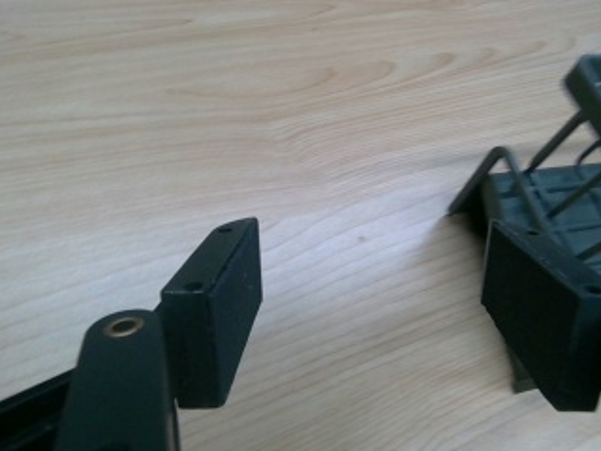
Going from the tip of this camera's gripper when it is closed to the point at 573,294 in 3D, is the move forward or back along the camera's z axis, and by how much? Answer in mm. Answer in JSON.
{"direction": "back", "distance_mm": 46}

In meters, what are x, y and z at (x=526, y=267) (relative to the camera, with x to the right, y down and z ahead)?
(0.047, 0.009, 0.080)

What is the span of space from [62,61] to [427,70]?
21.9 centimetres

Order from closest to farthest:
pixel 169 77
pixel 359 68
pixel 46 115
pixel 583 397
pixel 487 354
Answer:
pixel 583 397 < pixel 487 354 < pixel 46 115 < pixel 169 77 < pixel 359 68

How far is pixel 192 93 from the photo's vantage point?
23.5 cm

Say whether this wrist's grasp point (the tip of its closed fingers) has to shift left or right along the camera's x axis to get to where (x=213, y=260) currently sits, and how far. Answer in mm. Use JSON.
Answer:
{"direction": "left", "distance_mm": 37}

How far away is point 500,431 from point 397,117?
0.571ft

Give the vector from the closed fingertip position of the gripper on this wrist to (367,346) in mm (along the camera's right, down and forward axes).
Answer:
(11, 46, 66)

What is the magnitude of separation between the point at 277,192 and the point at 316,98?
2.81 inches

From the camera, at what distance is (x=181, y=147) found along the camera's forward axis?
0.22m

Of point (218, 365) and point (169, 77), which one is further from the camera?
point (169, 77)

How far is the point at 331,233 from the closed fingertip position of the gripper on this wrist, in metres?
0.09

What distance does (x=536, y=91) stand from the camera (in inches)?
10.64

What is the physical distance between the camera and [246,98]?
238mm

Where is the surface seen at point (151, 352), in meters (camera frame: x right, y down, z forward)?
(-0.022, 0.019, 0.064)

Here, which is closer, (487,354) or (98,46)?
(487,354)

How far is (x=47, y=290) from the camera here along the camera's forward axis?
177 millimetres

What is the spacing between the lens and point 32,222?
190 mm

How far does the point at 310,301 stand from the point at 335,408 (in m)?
0.05

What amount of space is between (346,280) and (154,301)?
0.09m

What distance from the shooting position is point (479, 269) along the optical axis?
0.20 meters

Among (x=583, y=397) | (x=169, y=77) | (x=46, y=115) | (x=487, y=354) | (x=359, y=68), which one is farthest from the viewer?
(x=359, y=68)

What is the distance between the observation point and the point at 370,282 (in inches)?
7.59

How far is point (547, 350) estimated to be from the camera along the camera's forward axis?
0.07 meters

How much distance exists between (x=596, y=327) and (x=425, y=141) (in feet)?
0.61

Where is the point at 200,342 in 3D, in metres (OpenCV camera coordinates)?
(-0.018, 0.021, 0.074)

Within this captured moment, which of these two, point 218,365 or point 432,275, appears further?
point 432,275
